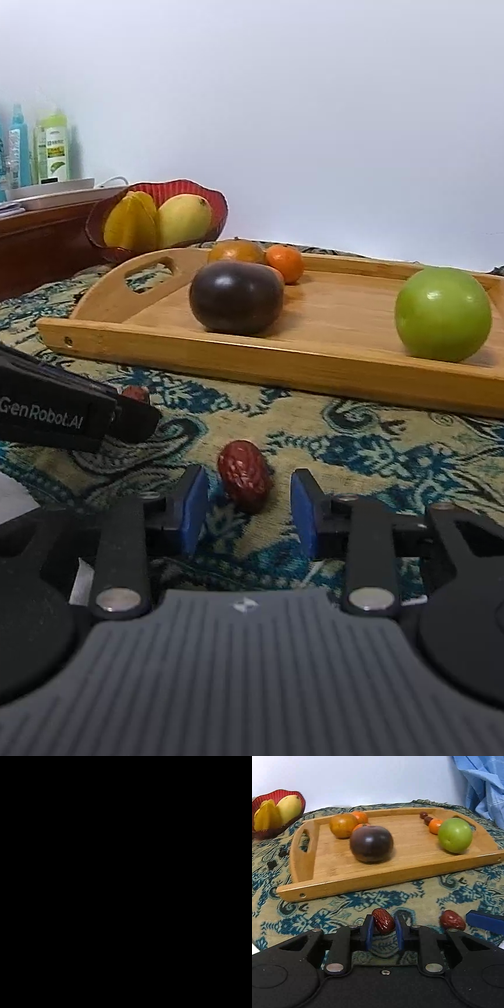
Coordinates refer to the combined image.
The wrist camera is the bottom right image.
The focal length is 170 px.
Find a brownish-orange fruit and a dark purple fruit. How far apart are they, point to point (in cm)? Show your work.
Brownish-orange fruit: at (343, 825), depth ≈ 28.8 cm
Dark purple fruit: at (371, 844), depth ≈ 22.2 cm
Gap across the image ≈ 7.6 cm
Depth gap = 28.8 - 22.2 = 6.6 cm
Total distance = sqrt(gap across the image^2 + depth gap^2) = sqrt(7.6^2 + 6.6^2) = 10.1 cm
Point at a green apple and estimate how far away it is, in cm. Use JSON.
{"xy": [455, 838], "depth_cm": 24.1}
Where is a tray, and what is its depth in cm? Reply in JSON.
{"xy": [332, 884], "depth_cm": 19.1}
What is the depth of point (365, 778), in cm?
61.8
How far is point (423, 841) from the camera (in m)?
0.304
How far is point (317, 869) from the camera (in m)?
0.237
